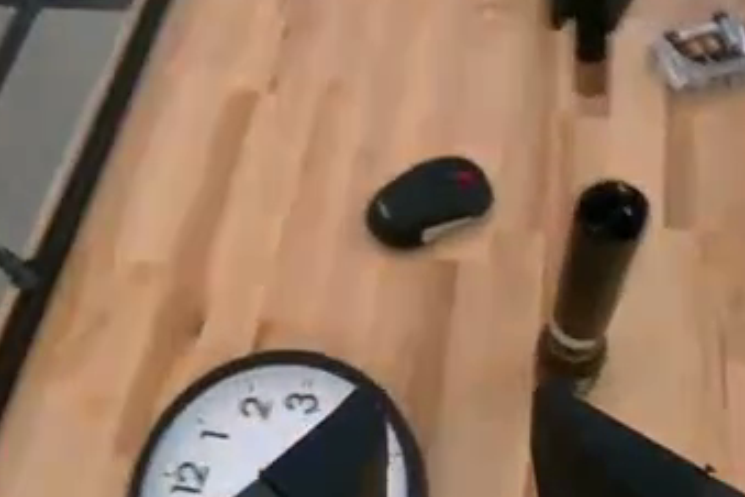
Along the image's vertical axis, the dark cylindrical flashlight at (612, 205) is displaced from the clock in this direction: up.
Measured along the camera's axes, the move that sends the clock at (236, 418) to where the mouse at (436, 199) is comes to 15 cm right, 17 cm up and 6 cm forward.
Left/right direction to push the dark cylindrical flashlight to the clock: left.
